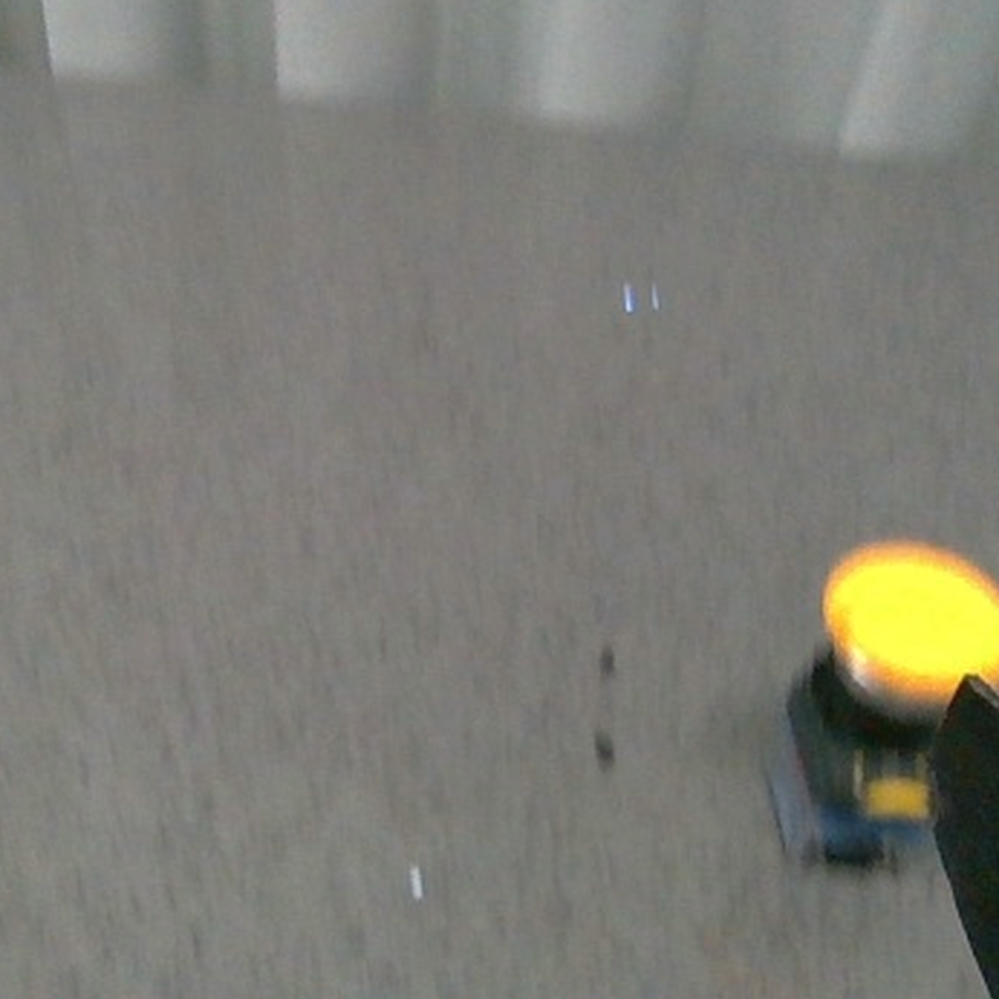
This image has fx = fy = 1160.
(1) In the left-right direction, how far is the yellow cap near column 916, row 619 from the fingers?
Solution: About 11.4 cm to the right.
(2) Looking down the gripper's axis, how far ahead of the tips is the yellow cap near column 916, row 619?
Solution: About 11.8 cm.
